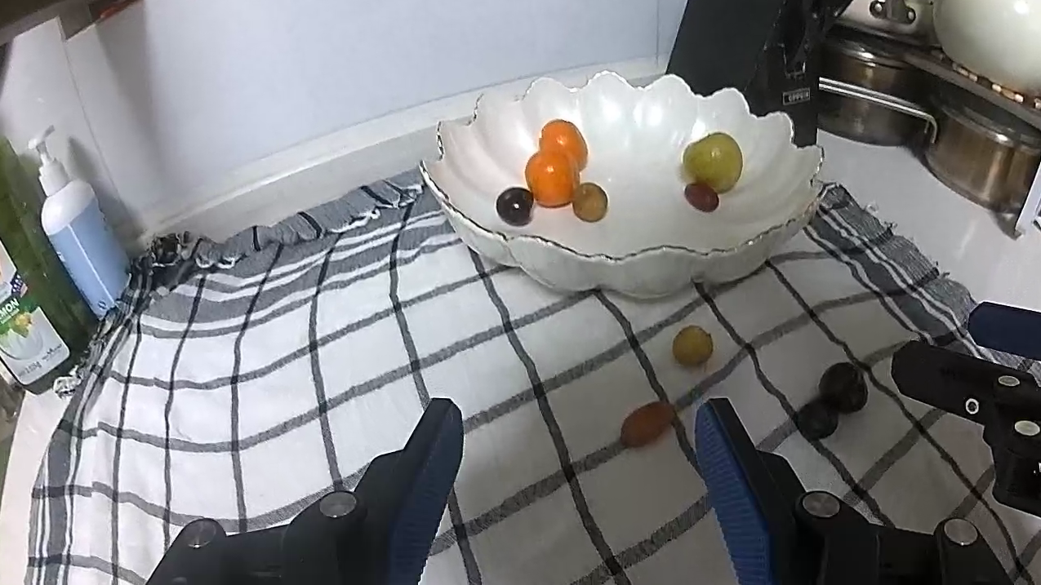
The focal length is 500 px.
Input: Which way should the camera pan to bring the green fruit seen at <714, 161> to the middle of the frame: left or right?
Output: right
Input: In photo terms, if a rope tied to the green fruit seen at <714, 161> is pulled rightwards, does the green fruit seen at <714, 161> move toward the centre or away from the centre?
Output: away from the centre
